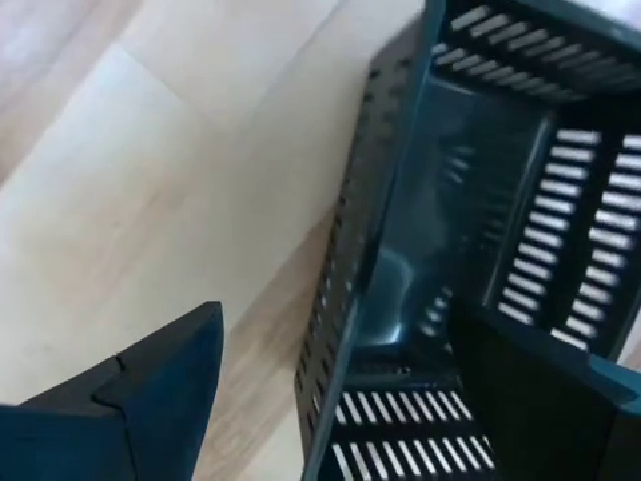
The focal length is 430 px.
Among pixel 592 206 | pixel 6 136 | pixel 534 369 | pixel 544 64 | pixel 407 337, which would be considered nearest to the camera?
pixel 534 369

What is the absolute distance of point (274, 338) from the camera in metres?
0.172

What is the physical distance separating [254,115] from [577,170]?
0.125 metres

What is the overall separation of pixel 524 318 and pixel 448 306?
30mm

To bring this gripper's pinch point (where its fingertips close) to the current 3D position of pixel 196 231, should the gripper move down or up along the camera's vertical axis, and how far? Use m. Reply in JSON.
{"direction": "up", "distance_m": 0.023}

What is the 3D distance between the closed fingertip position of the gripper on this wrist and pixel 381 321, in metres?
0.078

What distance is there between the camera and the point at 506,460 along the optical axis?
0.277 feet

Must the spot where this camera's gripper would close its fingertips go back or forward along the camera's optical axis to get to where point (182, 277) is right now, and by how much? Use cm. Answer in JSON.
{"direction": "forward", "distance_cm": 4.1}

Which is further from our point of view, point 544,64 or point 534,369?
point 544,64

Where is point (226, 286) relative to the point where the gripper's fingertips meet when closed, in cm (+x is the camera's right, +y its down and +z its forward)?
(-3.9, -0.3, 4.8)

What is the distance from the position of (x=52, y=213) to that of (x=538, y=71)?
0.538ft

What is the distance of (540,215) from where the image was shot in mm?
183

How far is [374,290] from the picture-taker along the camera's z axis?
7.00 inches

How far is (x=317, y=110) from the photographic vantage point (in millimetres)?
152

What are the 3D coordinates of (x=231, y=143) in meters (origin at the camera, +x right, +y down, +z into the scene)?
(-0.030, -0.033, 0.144)

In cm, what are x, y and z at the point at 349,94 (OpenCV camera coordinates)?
(1.0, -5.2, 15.5)

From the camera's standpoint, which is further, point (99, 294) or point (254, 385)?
point (254, 385)

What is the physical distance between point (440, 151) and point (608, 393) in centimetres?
12.1

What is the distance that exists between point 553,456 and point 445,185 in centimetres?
11.9

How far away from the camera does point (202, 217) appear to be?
14.8 cm

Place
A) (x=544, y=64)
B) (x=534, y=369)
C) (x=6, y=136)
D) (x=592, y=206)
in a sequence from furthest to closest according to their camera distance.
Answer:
(x=592, y=206), (x=544, y=64), (x=6, y=136), (x=534, y=369)

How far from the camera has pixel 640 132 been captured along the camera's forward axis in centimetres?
15.1

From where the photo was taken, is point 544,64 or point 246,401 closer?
point 544,64

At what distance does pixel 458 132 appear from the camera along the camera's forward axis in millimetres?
170

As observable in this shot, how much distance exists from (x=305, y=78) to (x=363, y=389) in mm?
124

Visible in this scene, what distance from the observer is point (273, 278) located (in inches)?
6.47

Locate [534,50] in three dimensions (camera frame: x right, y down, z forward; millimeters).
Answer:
(63, -57, 132)
